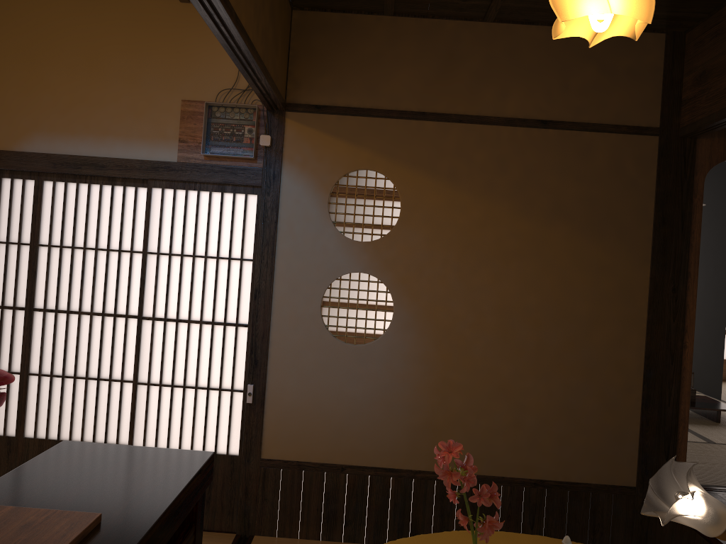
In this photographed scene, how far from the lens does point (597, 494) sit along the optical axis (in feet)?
11.7

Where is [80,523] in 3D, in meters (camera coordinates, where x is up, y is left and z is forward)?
(-0.60, 0.63, 1.39)

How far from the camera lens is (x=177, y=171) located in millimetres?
3625

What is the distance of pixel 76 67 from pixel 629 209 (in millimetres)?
3292

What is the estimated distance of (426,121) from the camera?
3612 millimetres

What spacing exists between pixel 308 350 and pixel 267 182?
1.00m

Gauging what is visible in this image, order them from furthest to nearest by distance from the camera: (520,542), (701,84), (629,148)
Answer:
(629,148)
(701,84)
(520,542)

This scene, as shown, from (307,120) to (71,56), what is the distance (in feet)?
4.66

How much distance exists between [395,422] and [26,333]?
7.27 feet

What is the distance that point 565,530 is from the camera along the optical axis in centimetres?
356

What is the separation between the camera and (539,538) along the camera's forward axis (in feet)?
7.16

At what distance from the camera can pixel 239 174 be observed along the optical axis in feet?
11.9

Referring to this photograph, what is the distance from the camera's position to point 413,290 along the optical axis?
360cm

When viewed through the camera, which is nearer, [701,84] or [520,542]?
[520,542]

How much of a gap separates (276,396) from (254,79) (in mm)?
1756

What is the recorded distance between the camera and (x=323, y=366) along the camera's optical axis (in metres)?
3.61

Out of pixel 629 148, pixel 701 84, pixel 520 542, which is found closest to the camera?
pixel 520 542

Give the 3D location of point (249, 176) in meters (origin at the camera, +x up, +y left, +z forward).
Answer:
(0.44, 0.65, 3.62)

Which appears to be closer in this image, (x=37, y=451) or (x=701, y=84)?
(x=701, y=84)

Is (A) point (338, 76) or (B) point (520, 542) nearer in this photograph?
(B) point (520, 542)

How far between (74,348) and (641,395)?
4.62 m

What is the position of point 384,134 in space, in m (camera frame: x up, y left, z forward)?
(0.68, -0.12, 3.62)

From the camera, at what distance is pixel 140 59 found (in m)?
3.64
